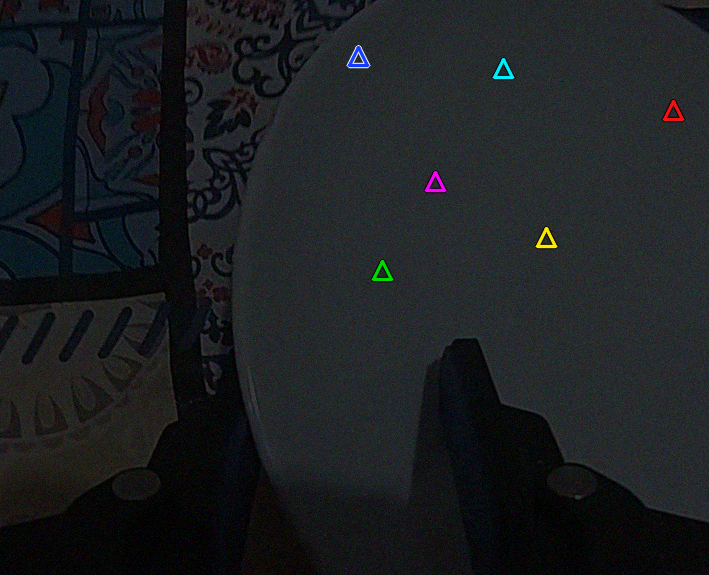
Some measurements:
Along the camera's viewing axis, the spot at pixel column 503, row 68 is 15.0 cm out.
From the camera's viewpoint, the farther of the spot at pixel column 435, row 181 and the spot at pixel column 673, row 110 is the spot at pixel column 673, row 110.
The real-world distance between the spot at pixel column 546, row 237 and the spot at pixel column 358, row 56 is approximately 6.1 cm.
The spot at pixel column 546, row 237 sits 14.7 cm from the camera.
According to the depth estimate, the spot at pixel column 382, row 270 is 12.7 cm from the camera.
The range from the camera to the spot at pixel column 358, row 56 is 13.4 cm.
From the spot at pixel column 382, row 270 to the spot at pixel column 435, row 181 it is 2.6 cm.
